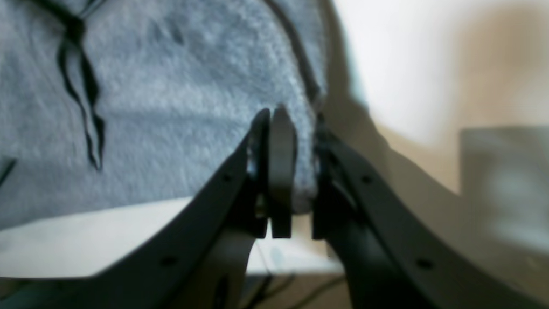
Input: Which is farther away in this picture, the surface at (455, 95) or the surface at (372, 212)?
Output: the surface at (455, 95)
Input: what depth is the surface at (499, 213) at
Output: 4.3 inches
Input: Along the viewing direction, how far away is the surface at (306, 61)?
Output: 4.5 inches
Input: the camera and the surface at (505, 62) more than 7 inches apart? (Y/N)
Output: N
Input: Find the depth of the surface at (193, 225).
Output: 2.6 inches
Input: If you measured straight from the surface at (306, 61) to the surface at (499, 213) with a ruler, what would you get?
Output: 3.8 inches
